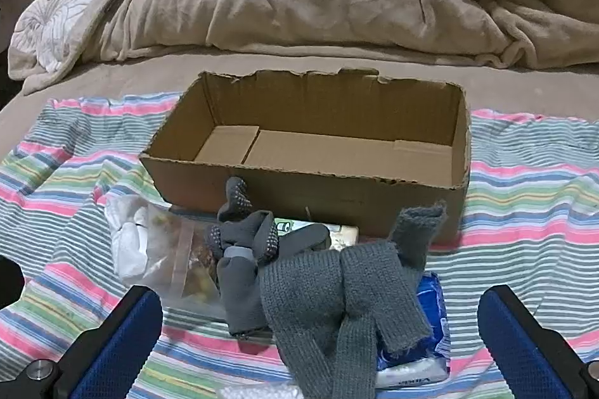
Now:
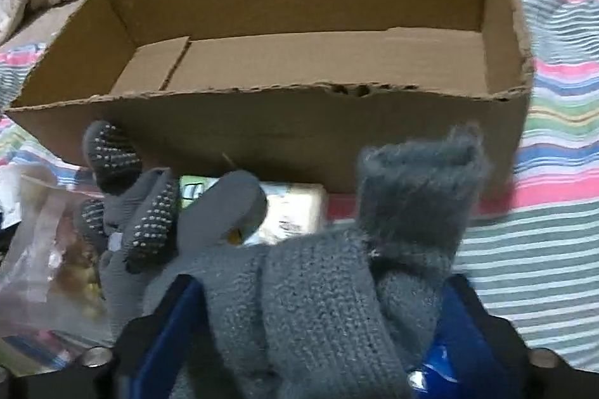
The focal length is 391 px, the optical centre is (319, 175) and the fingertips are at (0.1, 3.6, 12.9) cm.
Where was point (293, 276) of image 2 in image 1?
[364, 260]
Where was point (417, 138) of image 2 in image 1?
[421, 205]
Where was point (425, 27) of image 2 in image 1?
[417, 141]
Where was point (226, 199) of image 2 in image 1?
[311, 231]
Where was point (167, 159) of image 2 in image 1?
[262, 205]
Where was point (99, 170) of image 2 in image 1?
[231, 208]
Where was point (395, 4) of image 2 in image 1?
[401, 126]
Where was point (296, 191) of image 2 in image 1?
[345, 229]
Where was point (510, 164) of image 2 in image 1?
[458, 223]
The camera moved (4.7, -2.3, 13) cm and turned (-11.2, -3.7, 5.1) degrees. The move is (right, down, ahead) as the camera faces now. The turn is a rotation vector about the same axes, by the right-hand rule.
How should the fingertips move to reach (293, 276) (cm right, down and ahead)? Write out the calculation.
Match in image 1: (364, 260)
Lens distortion: small
Corrected for the turn = (364, 260) rotated by (11.2, 3.7, -5.1) degrees = (393, 177)
Shift in x = 393 - 293 = 100 px
Pixels from centre = 393 - 319 = 74 px
Depth = (focal length * move right - pixels from centre * move ahead) / shift = (391 * 4.7 - 74 * 13) / 100 = (1837.7 - 962) / 100 = 875.7 / 100 = 8.8 cm
Right of the camera = (x - centre x) * depth / focal length = (293 - 319) * 8.8 / 391 = -0.6 cm
Down from the camera = (y - centre y) * depth / focal length = (276 - 175) * 8.8 / 391 = 2.3 cm
Offset = (right, down, depth) - fingertips = (-0.6, 2.3, 8.8) - (0.1, 3.6, 12.9) = (-0.7, -1.3, -4.1) cm
Between the fingers? no
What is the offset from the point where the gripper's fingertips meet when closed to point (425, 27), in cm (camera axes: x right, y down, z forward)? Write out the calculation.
Match in image 1: (417, 141)
Lens distortion: too large to triangulate
Depth ≈ 20.7 cm
Right of the camera ≈ 6.1 cm
Down from the camera ≈ -8.5 cm
Offset = (right, down, depth) - fingertips = (6.1, -8.5, 20.7) - (0.1, 3.6, 12.9) = (6.0, -12.1, 7.8) cm
Between the fingers? no
